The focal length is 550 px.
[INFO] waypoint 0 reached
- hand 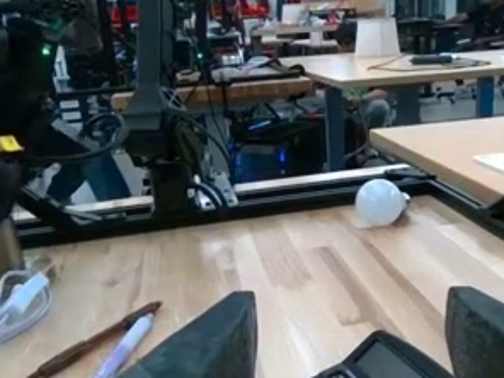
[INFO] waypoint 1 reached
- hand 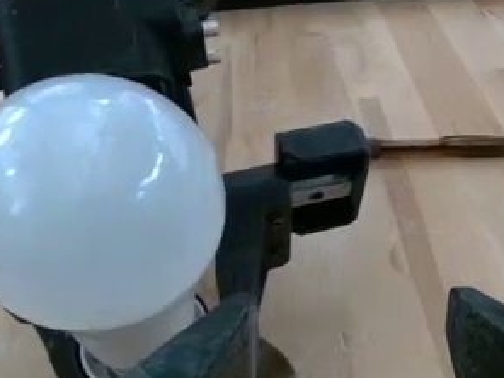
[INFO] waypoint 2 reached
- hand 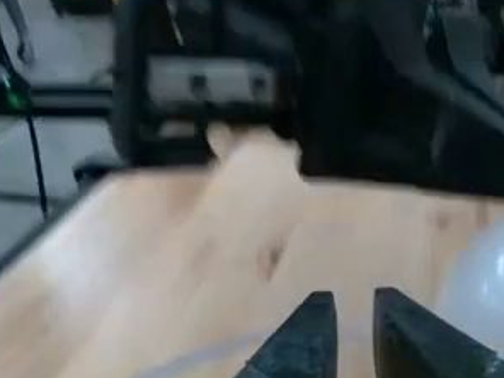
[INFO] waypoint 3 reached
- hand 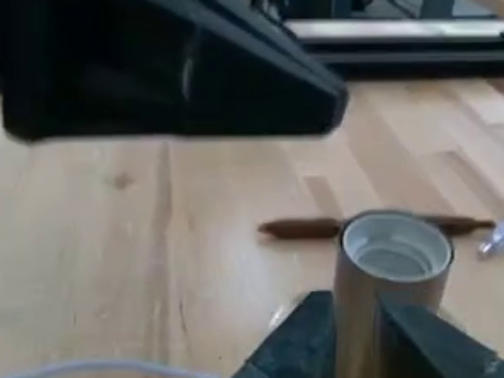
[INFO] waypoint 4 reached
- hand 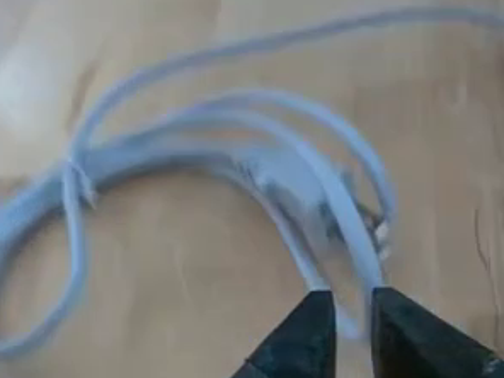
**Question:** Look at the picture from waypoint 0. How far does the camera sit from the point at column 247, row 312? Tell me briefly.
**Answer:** About 9.5 cm.

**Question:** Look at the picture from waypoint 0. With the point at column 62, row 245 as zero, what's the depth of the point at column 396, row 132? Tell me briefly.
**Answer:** Roughly 45.6 cm farther from the camera.

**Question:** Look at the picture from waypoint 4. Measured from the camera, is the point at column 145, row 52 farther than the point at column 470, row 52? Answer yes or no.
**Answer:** yes

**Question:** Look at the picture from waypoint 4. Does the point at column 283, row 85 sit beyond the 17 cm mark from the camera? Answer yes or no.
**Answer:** yes

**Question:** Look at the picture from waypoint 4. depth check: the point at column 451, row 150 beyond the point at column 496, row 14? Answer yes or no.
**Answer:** no

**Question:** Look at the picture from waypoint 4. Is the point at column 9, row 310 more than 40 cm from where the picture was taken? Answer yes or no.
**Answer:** no

